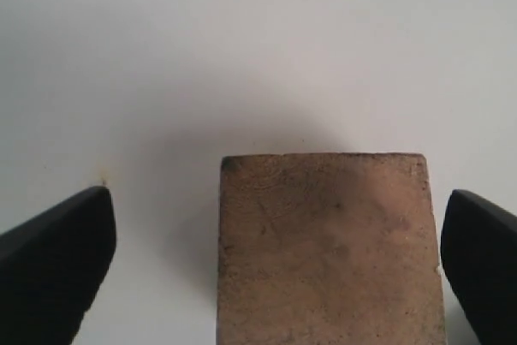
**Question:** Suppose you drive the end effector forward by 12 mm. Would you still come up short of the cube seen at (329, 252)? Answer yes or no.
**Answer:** yes

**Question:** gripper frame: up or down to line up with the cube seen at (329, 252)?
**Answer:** down

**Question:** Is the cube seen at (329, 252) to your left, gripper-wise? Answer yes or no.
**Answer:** no

